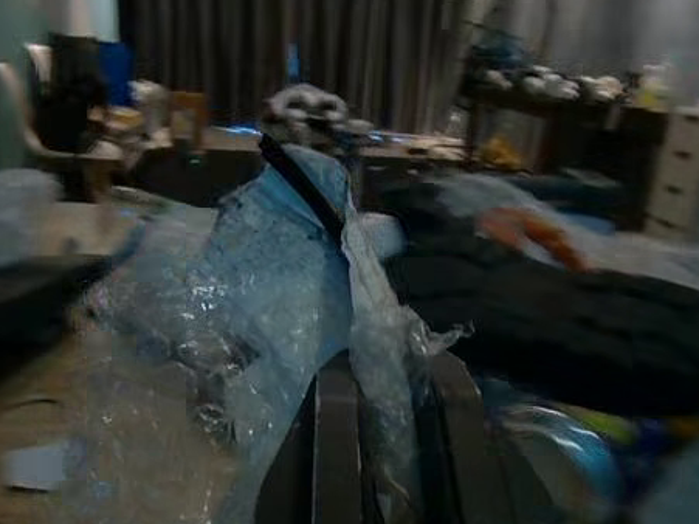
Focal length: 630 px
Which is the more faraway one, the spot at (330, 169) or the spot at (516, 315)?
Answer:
the spot at (516, 315)
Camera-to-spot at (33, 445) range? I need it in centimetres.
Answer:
~30.3 centimetres
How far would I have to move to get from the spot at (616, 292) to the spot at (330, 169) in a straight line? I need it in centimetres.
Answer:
~22.5 centimetres
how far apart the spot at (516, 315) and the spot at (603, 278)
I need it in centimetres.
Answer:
~5.7 centimetres
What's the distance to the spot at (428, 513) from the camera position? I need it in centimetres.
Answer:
~7.8 centimetres
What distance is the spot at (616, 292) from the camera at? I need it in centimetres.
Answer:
~31.8 centimetres
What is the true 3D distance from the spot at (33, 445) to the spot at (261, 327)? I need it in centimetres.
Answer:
~23.2 centimetres
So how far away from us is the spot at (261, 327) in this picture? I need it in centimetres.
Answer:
~13.1 centimetres
